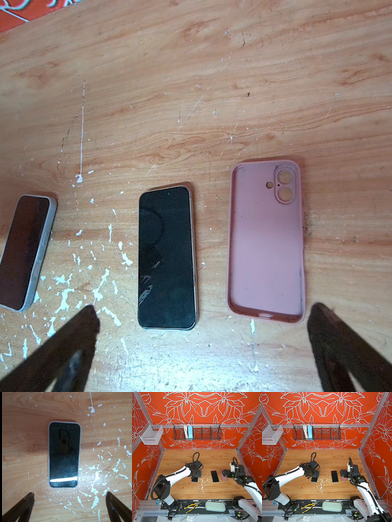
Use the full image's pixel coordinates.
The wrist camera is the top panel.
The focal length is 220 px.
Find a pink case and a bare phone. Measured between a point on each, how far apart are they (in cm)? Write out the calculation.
Pink case: at (266, 244), depth ~ 22.8 cm
Bare phone: at (166, 258), depth ~ 25.3 cm
Gap in the image plane ~ 10.9 cm
Depth gap = 25.3 - 22.8 = 2.5 cm
Straight-line distance = sqrt(gap in the image plane**2 + depth gap**2) = sqrt(10.9**2 + 2.5**2) = 11.2 cm
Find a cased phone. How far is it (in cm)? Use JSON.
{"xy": [25, 253], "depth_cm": 31.5}
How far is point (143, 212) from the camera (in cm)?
27.6
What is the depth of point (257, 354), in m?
0.210
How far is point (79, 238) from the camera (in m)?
0.307
